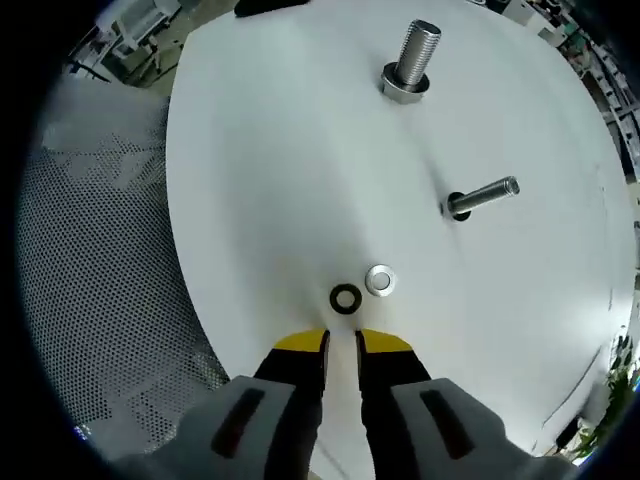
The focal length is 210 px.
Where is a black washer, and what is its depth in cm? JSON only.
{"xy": [345, 287], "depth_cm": 12.5}
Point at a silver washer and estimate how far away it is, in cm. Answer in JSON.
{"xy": [381, 269], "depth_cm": 12.4}
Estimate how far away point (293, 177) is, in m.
0.129
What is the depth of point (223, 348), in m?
0.125
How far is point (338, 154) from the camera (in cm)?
12.9
